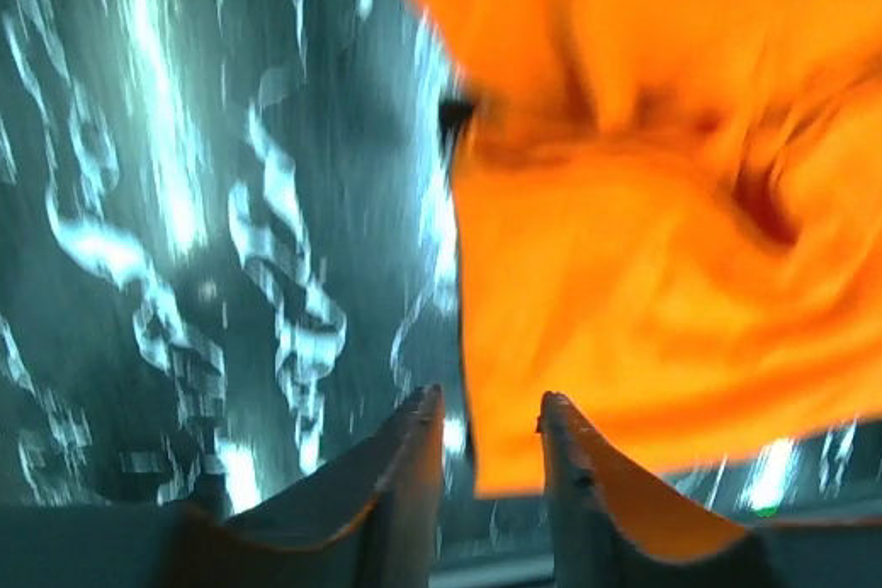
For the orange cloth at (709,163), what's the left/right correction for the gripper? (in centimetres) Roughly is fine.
From here, 8 centimetres right.
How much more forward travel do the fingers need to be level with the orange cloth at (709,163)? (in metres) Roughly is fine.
Approx. 0.11 metres.
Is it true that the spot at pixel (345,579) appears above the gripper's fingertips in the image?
No.
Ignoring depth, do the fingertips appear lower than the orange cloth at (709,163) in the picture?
Yes.
